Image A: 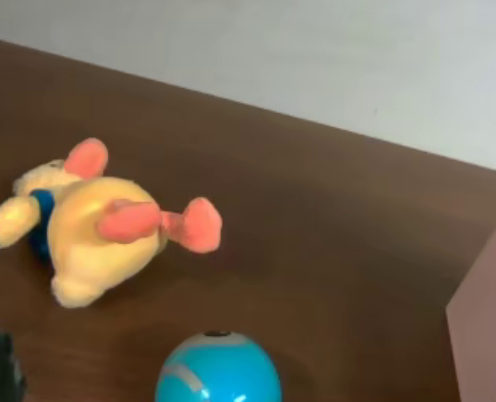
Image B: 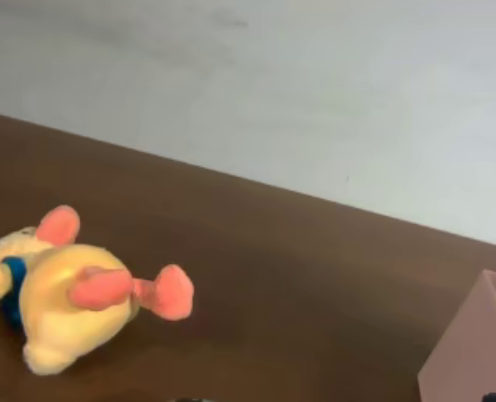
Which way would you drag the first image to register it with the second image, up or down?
down
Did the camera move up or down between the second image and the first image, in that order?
down
